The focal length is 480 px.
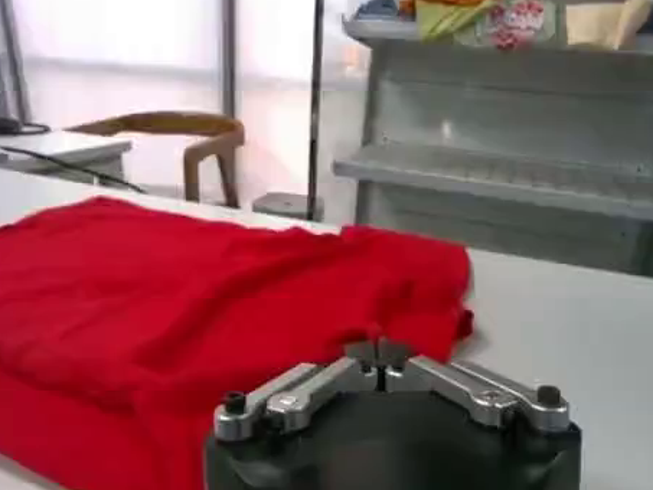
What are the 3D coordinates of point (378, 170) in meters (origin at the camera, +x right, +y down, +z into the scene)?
(0.144, -0.201, 1.294)

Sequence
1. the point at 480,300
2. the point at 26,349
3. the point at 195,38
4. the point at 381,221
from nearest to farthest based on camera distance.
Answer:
the point at 26,349, the point at 480,300, the point at 381,221, the point at 195,38

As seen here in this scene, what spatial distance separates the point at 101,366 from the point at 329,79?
1.066 m

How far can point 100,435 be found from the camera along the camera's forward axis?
256 mm

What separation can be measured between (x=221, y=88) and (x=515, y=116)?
1247 mm

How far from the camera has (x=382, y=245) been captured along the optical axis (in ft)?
1.766

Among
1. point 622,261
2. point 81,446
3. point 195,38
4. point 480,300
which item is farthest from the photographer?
point 195,38

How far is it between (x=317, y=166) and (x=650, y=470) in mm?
1089

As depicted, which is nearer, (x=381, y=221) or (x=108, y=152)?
(x=108, y=152)

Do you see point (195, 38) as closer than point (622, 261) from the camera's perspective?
No

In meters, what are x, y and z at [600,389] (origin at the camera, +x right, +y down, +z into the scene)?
(0.186, 0.098, 0.308)

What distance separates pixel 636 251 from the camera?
4.551 feet

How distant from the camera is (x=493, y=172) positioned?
4.260 feet

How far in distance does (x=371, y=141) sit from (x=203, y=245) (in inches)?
47.30

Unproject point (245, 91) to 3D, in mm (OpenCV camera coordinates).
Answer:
(-335, -645, 2045)

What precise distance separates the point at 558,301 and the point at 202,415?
0.331 m

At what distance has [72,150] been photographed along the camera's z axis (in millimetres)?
1002

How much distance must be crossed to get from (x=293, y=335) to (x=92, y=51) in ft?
7.919

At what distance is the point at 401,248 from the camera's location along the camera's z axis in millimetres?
531

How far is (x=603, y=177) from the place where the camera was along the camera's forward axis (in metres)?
1.283

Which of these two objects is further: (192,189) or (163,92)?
(163,92)

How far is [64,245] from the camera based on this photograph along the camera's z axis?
0.510 meters

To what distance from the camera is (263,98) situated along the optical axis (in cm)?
202.4
